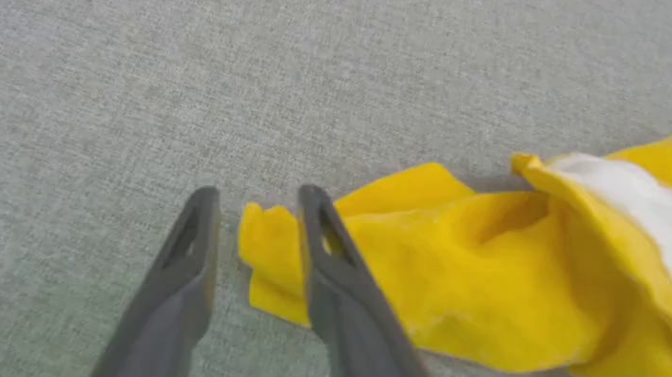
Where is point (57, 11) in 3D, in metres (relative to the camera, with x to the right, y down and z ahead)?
(-0.098, -0.063, 0.148)

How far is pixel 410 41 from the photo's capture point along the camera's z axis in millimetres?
187

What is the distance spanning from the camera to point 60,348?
0.106 meters

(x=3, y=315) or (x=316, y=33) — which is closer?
(x=3, y=315)

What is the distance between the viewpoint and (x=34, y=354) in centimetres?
10.4

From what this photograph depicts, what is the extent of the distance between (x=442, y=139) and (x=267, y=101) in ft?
0.200

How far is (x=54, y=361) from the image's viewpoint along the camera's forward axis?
0.343ft

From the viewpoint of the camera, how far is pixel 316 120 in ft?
0.515

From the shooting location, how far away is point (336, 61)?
17.2 centimetres

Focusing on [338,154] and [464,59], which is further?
[464,59]

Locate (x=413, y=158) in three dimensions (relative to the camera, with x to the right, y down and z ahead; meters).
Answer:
(0.024, -0.010, 0.162)

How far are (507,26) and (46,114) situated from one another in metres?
0.184

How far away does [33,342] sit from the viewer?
0.344ft

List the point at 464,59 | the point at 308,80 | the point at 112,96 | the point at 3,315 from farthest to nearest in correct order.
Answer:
the point at 464,59, the point at 308,80, the point at 112,96, the point at 3,315

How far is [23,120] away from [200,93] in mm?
56

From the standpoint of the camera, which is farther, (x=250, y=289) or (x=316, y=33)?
(x=316, y=33)

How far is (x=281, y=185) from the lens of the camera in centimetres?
14.3

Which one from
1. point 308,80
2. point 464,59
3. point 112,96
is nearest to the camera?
point 112,96

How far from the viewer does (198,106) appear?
0.147m

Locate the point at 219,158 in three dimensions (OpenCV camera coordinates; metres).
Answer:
(-0.036, -0.010, 0.141)

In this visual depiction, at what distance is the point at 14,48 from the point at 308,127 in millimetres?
102

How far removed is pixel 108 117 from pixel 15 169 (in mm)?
31

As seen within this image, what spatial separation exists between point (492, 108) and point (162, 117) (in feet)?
0.388
